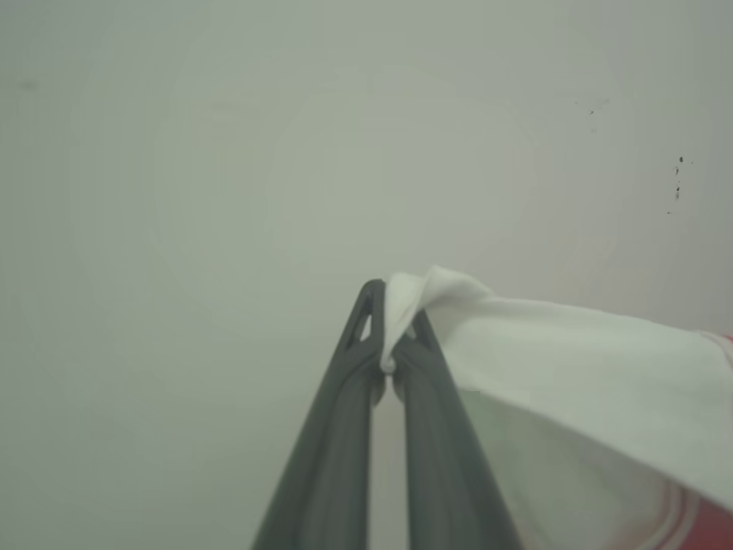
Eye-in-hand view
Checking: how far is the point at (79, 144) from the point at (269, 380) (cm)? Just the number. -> 27.0
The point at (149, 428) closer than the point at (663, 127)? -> no
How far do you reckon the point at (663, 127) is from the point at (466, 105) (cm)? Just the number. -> 17.7
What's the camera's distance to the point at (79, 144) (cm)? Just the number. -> 35.0
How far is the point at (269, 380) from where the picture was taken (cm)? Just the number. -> 34.2
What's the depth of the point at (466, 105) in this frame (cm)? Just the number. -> 31.6
